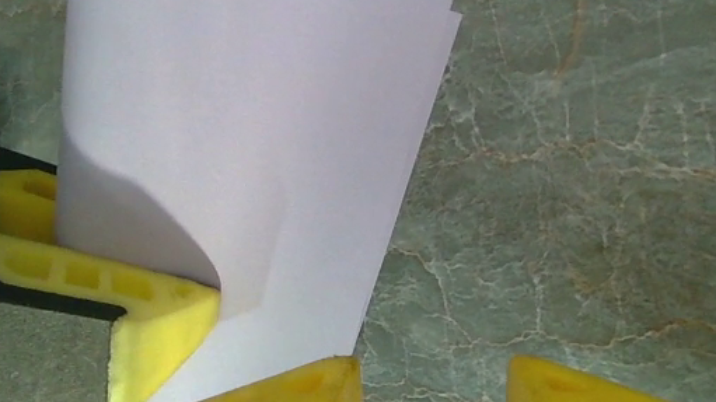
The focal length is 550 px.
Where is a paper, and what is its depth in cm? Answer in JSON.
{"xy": [251, 86], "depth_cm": 13.9}
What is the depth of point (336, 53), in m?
0.138
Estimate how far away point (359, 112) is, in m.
0.140
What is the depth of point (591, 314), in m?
0.113
